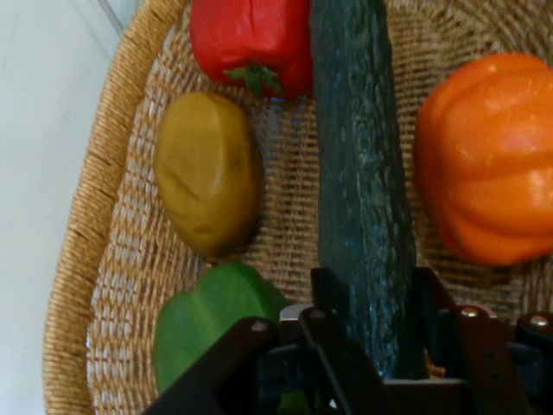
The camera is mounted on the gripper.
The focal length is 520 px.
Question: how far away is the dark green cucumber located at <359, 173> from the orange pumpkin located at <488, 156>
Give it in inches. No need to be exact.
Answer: Looks like 2 inches.

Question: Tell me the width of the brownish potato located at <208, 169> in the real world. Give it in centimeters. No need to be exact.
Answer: Around 6 centimeters, I'd say.

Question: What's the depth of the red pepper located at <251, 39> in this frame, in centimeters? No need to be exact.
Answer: Close to 27 centimeters.

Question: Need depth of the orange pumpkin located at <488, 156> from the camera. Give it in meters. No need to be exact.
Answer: Close to 0.18 meters.

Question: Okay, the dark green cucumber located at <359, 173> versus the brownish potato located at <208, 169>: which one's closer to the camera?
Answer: The dark green cucumber is in front.

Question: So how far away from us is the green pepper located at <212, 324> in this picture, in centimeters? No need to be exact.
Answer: It's roughly 23 centimeters from the lens.

